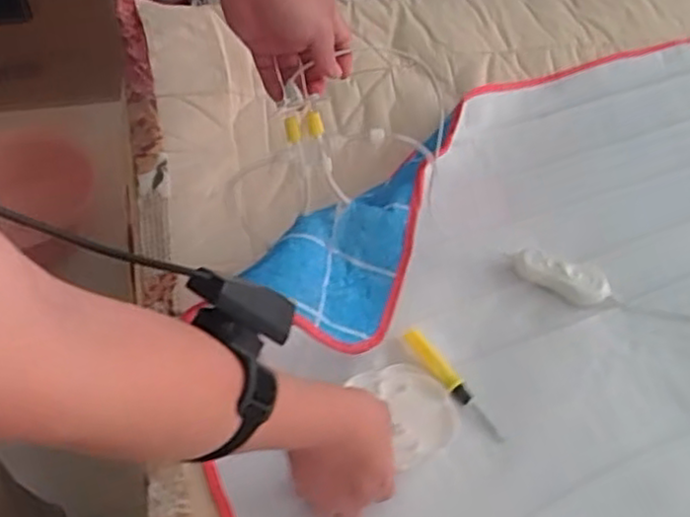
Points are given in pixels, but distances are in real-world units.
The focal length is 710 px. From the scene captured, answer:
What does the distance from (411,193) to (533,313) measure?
192 mm

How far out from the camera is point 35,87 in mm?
1480

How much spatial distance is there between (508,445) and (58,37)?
1.245 m

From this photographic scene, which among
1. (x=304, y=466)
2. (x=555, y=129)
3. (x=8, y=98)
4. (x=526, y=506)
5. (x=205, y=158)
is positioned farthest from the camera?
(x=8, y=98)

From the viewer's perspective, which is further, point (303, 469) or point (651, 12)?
point (651, 12)

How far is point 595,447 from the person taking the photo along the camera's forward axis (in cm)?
67.5

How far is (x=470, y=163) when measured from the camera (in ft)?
2.886

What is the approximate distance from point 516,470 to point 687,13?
83.4 centimetres

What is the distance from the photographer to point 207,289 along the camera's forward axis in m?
0.425

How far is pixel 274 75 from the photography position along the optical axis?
65.1 centimetres

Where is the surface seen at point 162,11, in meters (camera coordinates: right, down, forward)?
(-0.248, -0.335, 0.964)

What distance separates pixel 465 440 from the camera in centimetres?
65.3

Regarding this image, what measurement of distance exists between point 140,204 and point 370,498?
423 mm

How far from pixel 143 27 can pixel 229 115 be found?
0.625ft

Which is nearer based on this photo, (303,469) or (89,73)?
(303,469)

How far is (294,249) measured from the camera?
0.647 metres

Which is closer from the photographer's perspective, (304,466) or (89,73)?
(304,466)

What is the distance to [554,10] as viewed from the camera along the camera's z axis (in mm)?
1099

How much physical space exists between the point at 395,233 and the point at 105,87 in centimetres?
103.7

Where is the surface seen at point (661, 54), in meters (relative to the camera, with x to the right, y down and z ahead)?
(0.486, -0.313, 1.089)

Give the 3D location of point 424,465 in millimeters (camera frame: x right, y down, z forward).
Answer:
(70, 182, 626)

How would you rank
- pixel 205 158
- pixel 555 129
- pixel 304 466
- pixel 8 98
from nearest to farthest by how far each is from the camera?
pixel 304 466
pixel 205 158
pixel 555 129
pixel 8 98

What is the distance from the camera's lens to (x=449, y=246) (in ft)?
2.620
